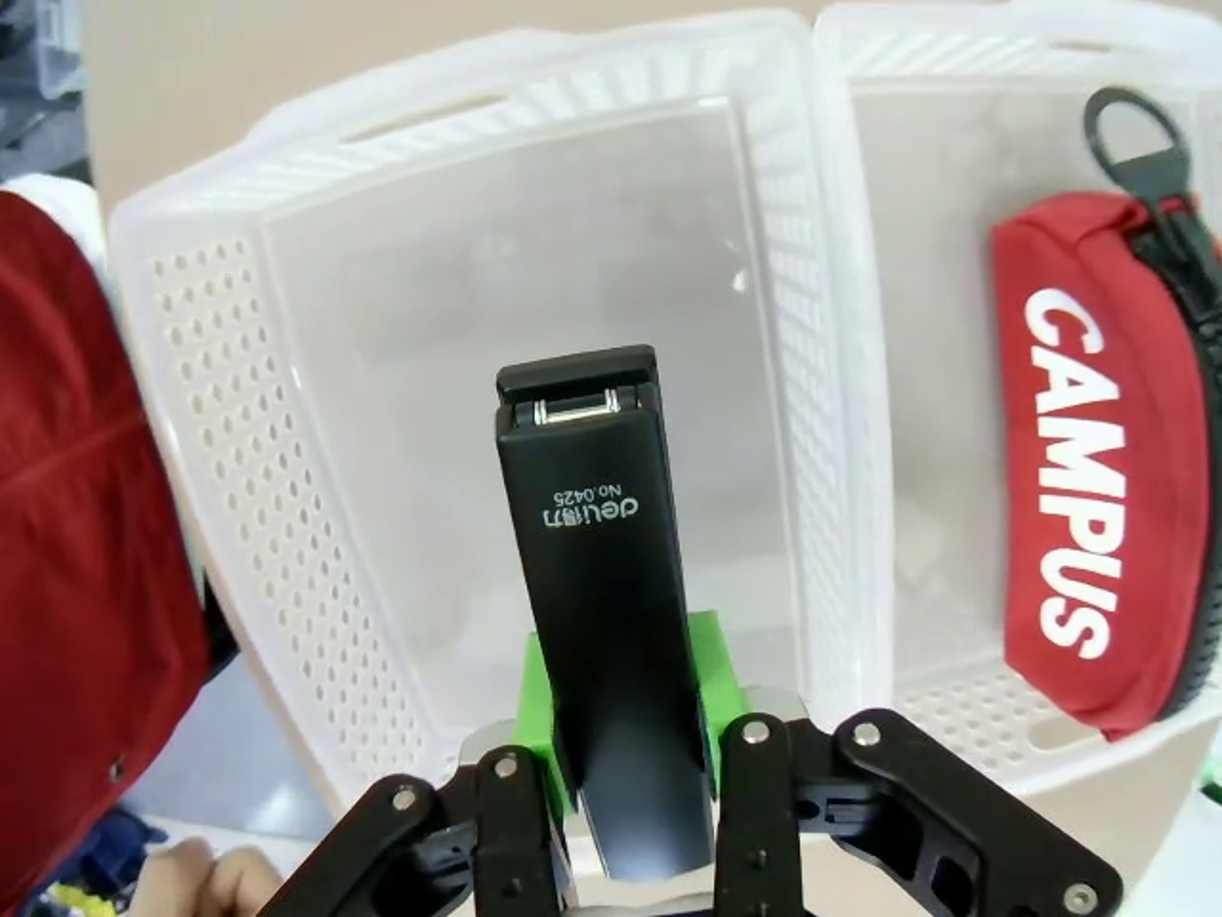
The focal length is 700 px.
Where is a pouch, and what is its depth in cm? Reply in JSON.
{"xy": [1089, 518], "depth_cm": 22.0}
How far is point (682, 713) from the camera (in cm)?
12.1
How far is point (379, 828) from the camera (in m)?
0.091
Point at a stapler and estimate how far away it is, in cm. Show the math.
Location: (598, 595)
Endpoints: (537, 626), (684, 606)
Apparent size = sqrt((684 - 537)^2 + (626 - 606)^2) = 148 px
True size: about 2.5 cm
Depth = focal length * true size / apparent size = 700 * 2.5 / 148 = 11.8 cm
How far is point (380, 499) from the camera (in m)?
0.278
